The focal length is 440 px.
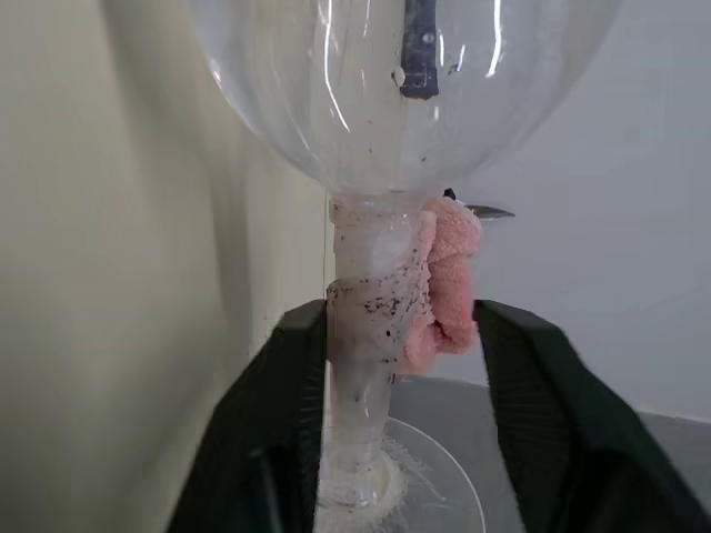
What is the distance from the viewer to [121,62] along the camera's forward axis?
0.262 feet

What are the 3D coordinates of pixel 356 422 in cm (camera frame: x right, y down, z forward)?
(0.2, 3.9, 10.9)

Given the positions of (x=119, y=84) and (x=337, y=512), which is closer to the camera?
(x=119, y=84)

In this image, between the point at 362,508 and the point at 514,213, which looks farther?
the point at 514,213

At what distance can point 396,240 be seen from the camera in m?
0.086

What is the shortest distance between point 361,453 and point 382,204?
68 millimetres

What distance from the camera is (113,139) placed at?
8.0cm

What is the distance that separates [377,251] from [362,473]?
6.6cm

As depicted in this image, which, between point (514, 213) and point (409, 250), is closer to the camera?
point (409, 250)

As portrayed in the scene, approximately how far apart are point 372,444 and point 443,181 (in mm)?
70

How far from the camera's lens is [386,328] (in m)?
0.092

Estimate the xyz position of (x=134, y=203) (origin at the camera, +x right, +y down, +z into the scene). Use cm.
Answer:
(-4.2, -1.2, 8.7)

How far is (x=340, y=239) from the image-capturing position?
8.8 cm

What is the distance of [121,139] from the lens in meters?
0.082

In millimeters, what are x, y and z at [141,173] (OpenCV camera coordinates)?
(-41, -18, 88)

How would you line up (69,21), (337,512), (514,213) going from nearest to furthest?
(69,21), (337,512), (514,213)

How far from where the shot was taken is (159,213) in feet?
0.309

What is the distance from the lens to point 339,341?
98 mm

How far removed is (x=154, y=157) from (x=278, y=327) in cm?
4.4

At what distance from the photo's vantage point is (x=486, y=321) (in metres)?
0.100

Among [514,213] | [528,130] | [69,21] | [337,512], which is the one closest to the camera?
[69,21]

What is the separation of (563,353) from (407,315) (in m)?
0.030
